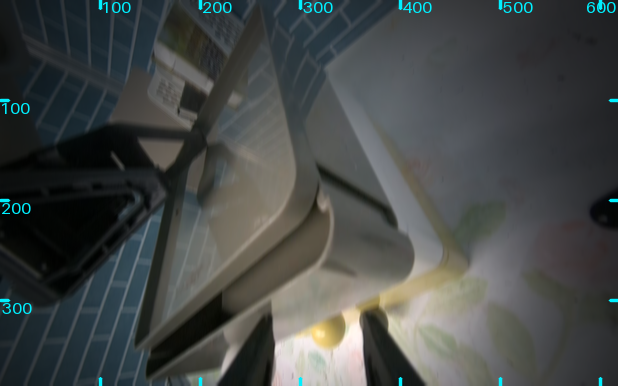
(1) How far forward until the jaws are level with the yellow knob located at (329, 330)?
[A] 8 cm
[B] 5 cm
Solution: [B] 5 cm
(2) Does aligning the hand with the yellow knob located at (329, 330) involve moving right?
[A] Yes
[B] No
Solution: [A] Yes
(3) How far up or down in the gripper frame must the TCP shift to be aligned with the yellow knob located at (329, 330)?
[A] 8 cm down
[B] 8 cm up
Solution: [A] 8 cm down
